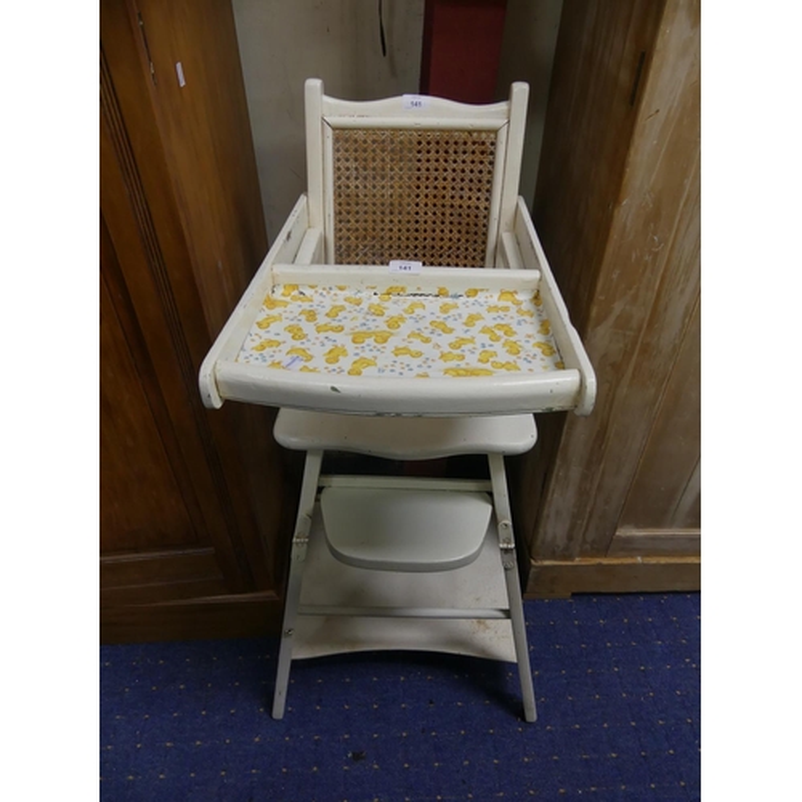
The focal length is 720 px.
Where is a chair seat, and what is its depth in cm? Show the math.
Pixel: (405, 435)
Edges: (273, 432), (536, 438)
Size in the image = sqrt((536 - 273)^2 + (438 - 432)^2) = 263 px
Actual size: about 35.3 cm
Distance from the camera = focal length * actual size / size in the image = 720 * 35.3 / 263 = 96.6 cm
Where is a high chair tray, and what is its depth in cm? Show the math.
Pixel: (400, 336)
Edges: (220, 336), (579, 342)
Size in the image = sqrt((579 - 220)^2 + (342 - 336)^2) = 359 px
Actual size: about 41.2 cm
Distance from the camera = focal length * actual size / size in the image = 720 * 41.2 / 359 = 82.6 cm
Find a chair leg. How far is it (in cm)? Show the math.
Pixel: (295, 579)
Edges: (276, 717), (315, 451)
Size in the image = sqrt((315 - 276)^2 + (717 - 451)^2) = 269 px
Actual size: about 38.9 cm
Distance from the camera = focal length * actual size / size in the image = 720 * 38.9 / 269 = 104.1 cm
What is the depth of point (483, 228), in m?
1.09
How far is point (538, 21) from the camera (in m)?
1.17
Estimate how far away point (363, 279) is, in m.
0.90
